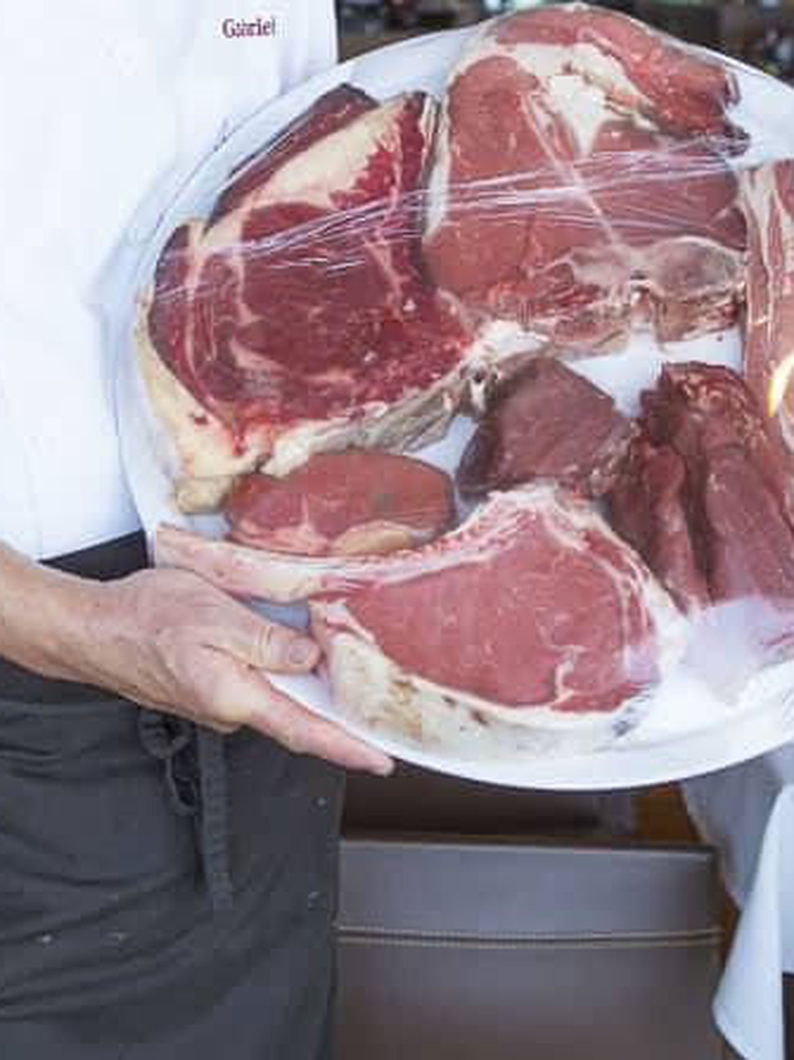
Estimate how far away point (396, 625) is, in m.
1.170
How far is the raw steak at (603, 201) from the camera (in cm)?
124.6
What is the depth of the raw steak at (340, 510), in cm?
120.8
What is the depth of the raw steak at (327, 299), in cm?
124.2
